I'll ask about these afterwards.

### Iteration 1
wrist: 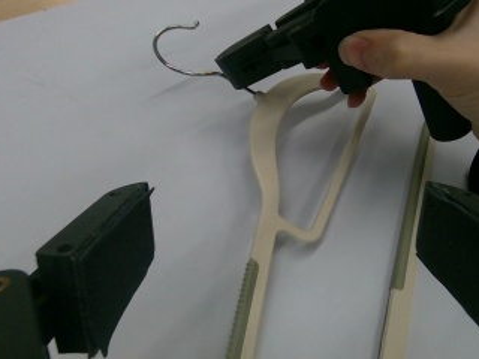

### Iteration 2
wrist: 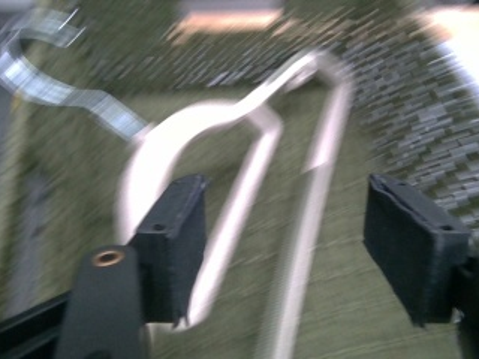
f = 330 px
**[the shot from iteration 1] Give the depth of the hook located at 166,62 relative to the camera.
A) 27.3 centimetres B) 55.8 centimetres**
A) 27.3 centimetres

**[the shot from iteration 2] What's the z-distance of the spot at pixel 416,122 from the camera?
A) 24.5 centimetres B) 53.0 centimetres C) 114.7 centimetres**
A) 24.5 centimetres

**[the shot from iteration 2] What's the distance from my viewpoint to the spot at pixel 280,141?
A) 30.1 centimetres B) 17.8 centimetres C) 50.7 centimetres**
A) 30.1 centimetres

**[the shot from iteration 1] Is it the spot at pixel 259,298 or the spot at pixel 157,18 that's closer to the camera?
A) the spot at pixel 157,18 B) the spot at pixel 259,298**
B) the spot at pixel 259,298

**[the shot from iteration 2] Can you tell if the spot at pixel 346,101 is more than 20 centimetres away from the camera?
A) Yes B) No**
A) Yes

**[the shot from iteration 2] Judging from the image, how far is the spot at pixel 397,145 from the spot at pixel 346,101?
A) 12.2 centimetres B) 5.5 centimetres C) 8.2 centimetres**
C) 8.2 centimetres

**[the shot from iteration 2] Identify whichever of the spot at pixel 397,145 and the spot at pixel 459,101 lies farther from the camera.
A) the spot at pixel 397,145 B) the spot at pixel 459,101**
A) the spot at pixel 397,145

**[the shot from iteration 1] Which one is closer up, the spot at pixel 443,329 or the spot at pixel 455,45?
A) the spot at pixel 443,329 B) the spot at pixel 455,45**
B) the spot at pixel 455,45

